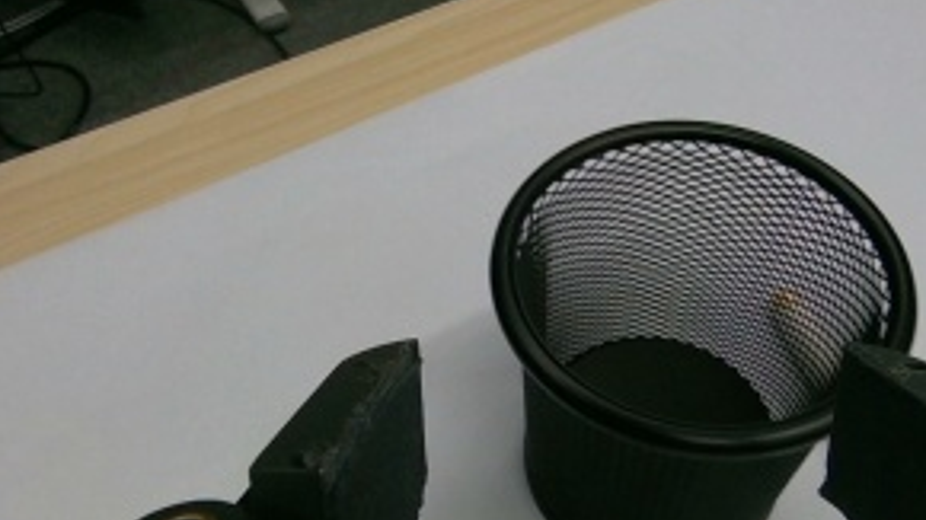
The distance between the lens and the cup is 8.3 in.
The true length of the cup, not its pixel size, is 4.6 in.
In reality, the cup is 3.2 in wide.
